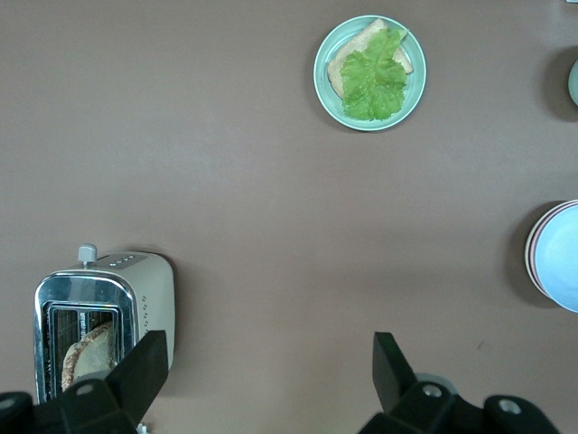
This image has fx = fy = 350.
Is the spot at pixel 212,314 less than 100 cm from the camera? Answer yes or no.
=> Yes
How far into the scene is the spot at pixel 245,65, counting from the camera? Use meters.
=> 0.64 m
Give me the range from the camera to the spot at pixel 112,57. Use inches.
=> 25 in
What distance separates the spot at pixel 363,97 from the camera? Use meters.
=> 0.62 m
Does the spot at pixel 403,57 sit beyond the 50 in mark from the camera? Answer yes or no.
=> No
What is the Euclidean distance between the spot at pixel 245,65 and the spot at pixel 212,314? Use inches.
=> 19 in
